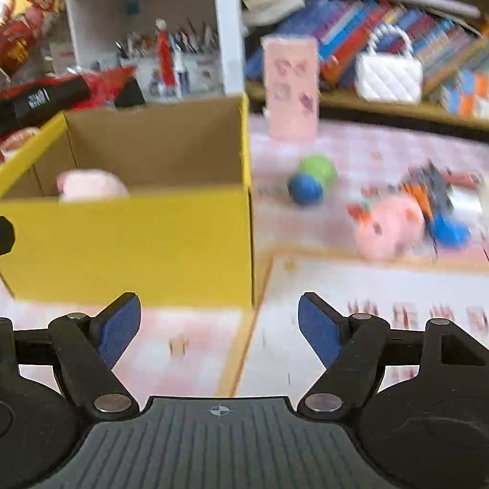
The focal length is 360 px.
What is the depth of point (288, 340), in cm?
26.5
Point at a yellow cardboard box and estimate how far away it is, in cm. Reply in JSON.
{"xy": [175, 244], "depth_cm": 25.4}
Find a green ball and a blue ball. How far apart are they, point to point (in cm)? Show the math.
Green ball: at (319, 166), depth ≈ 40.9 cm
Blue ball: at (305, 190), depth ≈ 38.8 cm
Difference in the image plane ≈ 3.7 cm
Depth difference = 40.9 − 38.8 = 2.1 cm
Total distance = √(difference in the image plane² + depth difference²) = √(3.7² + 2.1²) = 4.3 cm
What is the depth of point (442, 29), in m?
0.516
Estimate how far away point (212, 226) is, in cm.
24.4
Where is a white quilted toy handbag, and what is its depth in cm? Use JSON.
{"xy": [386, 77], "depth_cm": 56.0}
